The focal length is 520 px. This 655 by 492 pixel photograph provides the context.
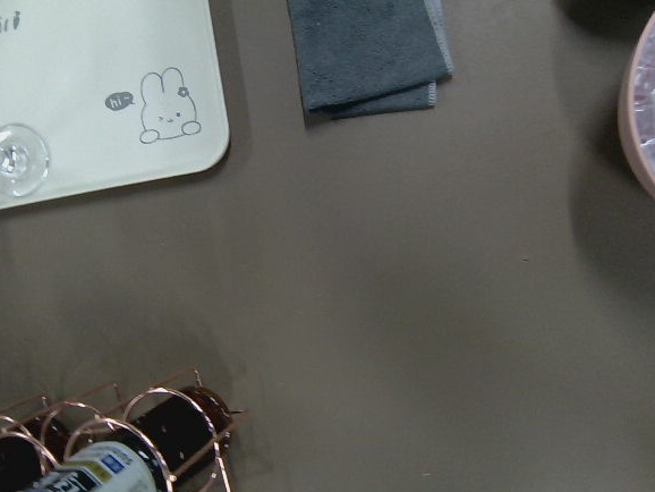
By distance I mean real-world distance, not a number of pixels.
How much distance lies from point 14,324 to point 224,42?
34.1 cm

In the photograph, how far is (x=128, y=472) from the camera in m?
0.33

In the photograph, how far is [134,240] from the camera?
49.3 centimetres

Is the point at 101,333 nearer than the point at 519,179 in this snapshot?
No

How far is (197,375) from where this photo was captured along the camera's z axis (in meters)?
0.49

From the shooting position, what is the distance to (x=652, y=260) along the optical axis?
0.42m

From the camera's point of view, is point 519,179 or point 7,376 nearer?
point 519,179

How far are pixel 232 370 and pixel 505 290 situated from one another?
252 millimetres

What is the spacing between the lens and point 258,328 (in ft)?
1.56

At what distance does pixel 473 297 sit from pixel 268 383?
0.650 feet

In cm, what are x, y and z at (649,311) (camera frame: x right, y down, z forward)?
(26.1, 5.3, 42.2)

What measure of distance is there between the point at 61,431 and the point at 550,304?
460 millimetres

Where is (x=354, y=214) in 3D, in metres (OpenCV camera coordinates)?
(0.023, -0.027, 0.459)

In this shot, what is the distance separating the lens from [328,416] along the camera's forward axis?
0.47 meters

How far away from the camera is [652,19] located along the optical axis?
1.071 ft

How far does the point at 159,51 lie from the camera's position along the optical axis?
1.581 feet

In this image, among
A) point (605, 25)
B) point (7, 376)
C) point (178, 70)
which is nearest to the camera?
point (605, 25)

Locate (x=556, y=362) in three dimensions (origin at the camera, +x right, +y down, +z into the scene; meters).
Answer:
(0.191, 0.097, 0.434)

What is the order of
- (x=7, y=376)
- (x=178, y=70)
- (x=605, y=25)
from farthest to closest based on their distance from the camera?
(x=7, y=376) → (x=178, y=70) → (x=605, y=25)

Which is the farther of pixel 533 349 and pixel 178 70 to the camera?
pixel 178 70

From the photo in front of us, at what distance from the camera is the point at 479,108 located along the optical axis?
439 millimetres

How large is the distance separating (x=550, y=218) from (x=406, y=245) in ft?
0.39

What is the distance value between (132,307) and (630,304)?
1.433 feet
